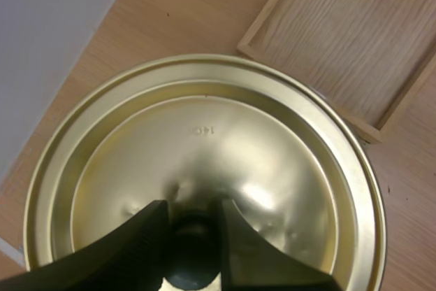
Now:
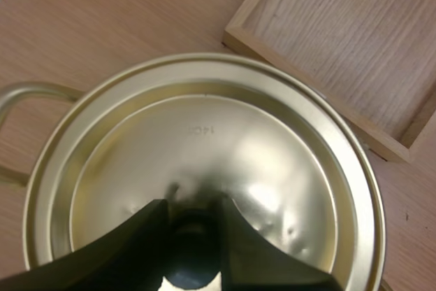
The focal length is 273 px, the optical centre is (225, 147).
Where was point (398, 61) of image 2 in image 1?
[373, 64]
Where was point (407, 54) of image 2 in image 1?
[380, 58]
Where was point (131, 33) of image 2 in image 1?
[173, 54]
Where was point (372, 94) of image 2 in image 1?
[352, 90]
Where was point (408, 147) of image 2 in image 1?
[379, 129]
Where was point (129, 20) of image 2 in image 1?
[172, 45]
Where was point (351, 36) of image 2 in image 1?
[333, 47]
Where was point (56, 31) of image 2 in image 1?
[125, 55]
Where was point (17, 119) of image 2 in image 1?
hidden
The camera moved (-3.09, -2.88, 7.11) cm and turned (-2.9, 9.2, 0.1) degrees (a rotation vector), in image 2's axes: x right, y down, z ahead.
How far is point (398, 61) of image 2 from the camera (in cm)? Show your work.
Same point in image 1: (373, 64)
Lens distortion: small
Corrected for the turn = (373, 64) rotated by (2.9, -9.2, -0.1) degrees = (322, 55)
Disparity in x = 322 - 398 = -76 px
Pixels from centre = 322 - 225 = 97 px
Depth = (focal length * move right - pixels from centre * move ahead) / disparity = (273 * (-3.09) - 97 * 7.11) / (-76) = (-843.57 - 689.67) / (-76) = -1533.24 / (-76) = 20.2 cm
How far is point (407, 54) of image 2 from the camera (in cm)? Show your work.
Same point in image 1: (380, 58)
Lens distortion: small
Corrected for the turn = (380, 58) rotated by (2.9, -9.2, -0.1) degrees = (328, 49)
Disparity in x = 328 - 407 = -79 px
Pixels from centre = 328 - 225 = 103 px
Depth = (focal length * move right - pixels from centre * move ahead) / disparity = (273 * (-3.09) - 103 * 7.11) / (-79) = (-843.57 - 732.33) / (-79) = -1575.9 / (-79) = 19.9 cm
